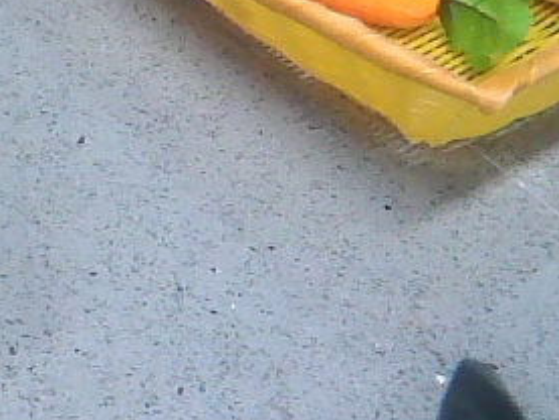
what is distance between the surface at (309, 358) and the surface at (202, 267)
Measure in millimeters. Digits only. 57
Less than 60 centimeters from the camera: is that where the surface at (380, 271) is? yes
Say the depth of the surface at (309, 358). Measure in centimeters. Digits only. 36.3
